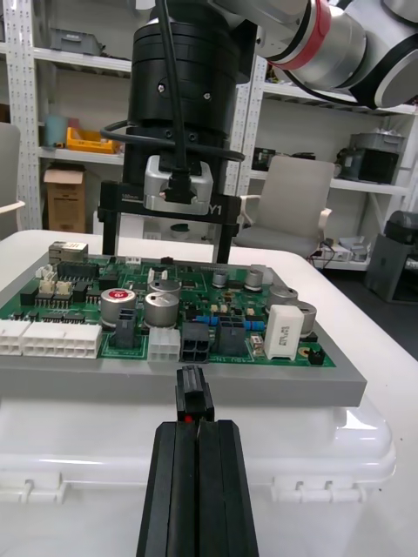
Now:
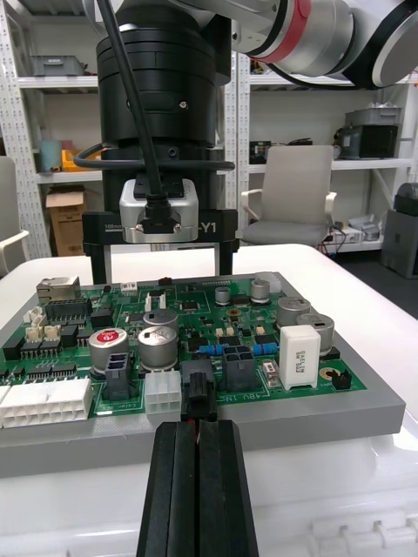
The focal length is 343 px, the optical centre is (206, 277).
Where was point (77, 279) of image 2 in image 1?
[86, 247]
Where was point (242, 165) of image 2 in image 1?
[244, 170]
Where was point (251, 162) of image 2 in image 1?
[253, 167]
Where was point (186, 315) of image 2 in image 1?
[185, 291]
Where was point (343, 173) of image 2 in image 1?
[340, 192]
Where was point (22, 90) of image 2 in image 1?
[36, 60]
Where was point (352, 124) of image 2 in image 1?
[356, 145]
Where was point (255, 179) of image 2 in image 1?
[255, 185]
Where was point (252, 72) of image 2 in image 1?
[266, 80]
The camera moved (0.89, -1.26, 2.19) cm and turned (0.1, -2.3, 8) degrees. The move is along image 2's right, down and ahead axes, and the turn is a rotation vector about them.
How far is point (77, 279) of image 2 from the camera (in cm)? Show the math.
Same point in image 1: (86, 247)
Lens distortion: small
Corrected for the turn = (86, 247) rotated by (-0.1, 2.3, -8) degrees = (98, 264)
Parallax in x = 98 - 77 = 21 px
Pixels from centre = 98 - 206 = -108 px
Depth = (focal length · move right - pixels from centre · move ahead) / parallax = (343 · 0.89 - (-108) · 2.19) / 21 = (305.27 - (-236.52)) / 21 = 541.79 / 21 = 25.8 cm
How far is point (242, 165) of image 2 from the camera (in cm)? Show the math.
Same point in image 1: (244, 170)
Lens distortion: small
Corrected for the turn = (244, 170) rotated by (-0.1, 2.3, -8) degrees = (243, 165)
Parallax in x = 243 - 242 = 1 px, too small to triangulate
Depth by eye ≈ 233.9 cm
